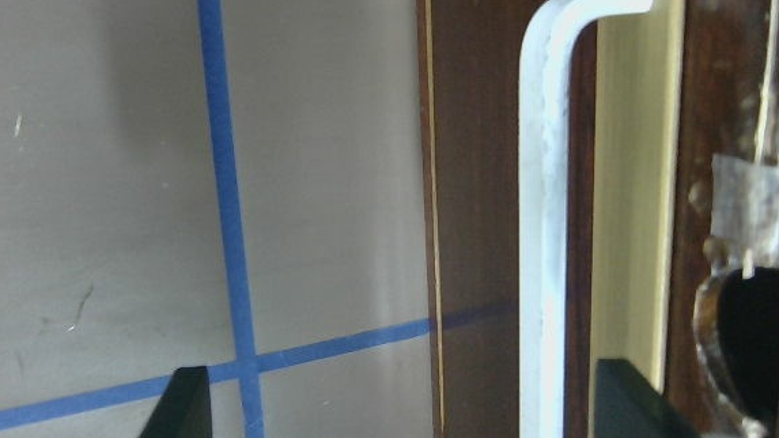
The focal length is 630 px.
Question: to point at the white bar handle at pixel (540, 231) how must the gripper move in left right and up down
(a) 40 mm to the right, 33 mm up
(b) 40 mm to the left, 33 mm down
(c) 40 mm to the left, 33 mm up
(d) 40 mm to the right, 33 mm down
Answer: (a)

Question: Find the distance between the white bar handle at pixel (540, 231) and the camera.
(a) 740 mm
(b) 175 mm
(c) 360 mm
Answer: (b)

